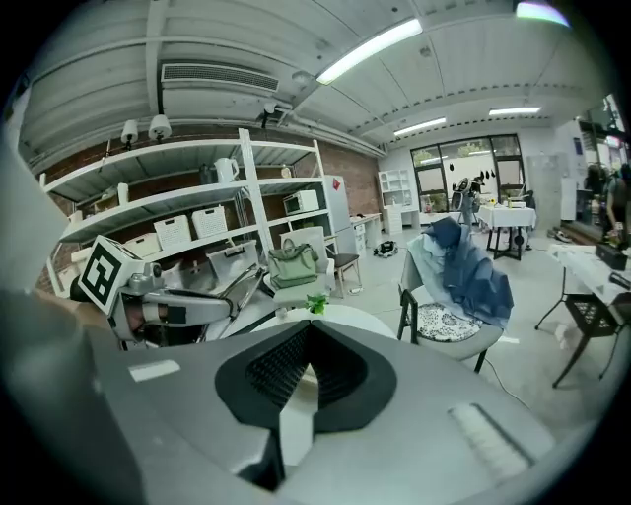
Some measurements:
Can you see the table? Yes
